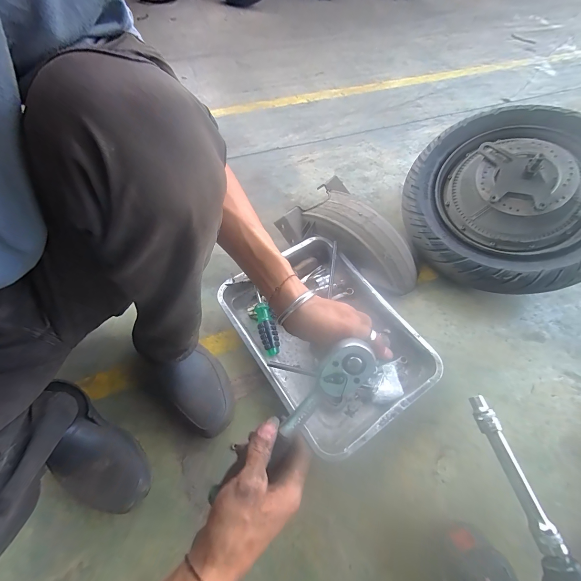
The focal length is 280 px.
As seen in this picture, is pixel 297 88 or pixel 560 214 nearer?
pixel 560 214

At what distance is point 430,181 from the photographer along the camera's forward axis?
2.227 ft

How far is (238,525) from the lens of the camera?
0.727ft

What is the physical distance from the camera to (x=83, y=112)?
150 mm

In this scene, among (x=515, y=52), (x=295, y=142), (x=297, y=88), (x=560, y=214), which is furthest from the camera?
(x=515, y=52)

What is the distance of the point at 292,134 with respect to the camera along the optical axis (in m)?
0.97

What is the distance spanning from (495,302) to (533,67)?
4.305ft

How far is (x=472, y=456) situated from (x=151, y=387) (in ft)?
1.94

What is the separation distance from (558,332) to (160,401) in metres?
0.84

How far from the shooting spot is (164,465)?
18.47 inches

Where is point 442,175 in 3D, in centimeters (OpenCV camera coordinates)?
(36.8, -27.8, 69.0)

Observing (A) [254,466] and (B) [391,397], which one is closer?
(A) [254,466]

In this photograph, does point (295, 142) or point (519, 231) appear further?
point (295, 142)

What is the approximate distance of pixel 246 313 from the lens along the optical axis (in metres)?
0.61

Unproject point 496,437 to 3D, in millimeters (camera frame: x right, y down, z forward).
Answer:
(222, 159, 304)

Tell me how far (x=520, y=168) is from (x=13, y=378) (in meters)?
0.91

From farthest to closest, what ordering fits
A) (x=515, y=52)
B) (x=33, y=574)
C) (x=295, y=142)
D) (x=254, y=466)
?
1. (x=515, y=52)
2. (x=295, y=142)
3. (x=33, y=574)
4. (x=254, y=466)

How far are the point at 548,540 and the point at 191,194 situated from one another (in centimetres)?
43.3

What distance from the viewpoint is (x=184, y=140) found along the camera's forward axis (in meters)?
0.18

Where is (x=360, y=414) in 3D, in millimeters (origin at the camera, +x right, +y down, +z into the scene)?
(128, 228, 517)

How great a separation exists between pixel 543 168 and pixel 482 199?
121 millimetres

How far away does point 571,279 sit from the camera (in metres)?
0.57

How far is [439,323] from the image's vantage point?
2.047 ft
